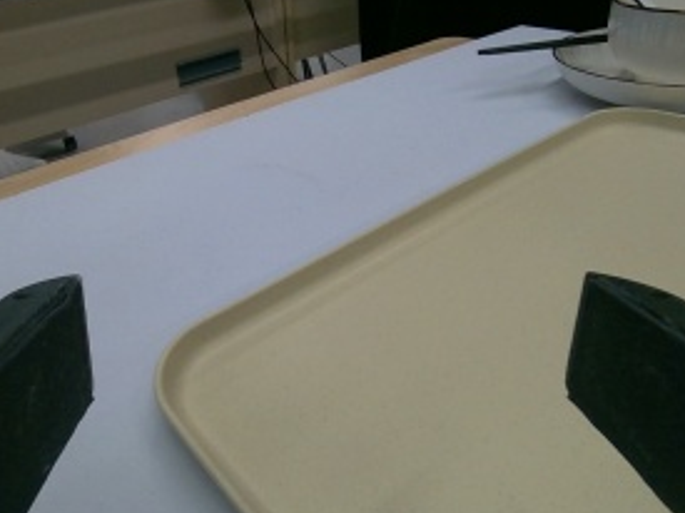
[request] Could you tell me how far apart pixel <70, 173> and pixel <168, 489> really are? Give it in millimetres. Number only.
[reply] 330
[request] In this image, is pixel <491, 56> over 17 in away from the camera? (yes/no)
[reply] Yes
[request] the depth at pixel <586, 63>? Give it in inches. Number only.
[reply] 18.5
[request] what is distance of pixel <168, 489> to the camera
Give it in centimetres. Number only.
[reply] 17.0
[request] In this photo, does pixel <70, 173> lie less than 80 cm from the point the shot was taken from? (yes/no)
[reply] Yes
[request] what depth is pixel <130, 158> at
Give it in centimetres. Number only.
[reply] 39.8
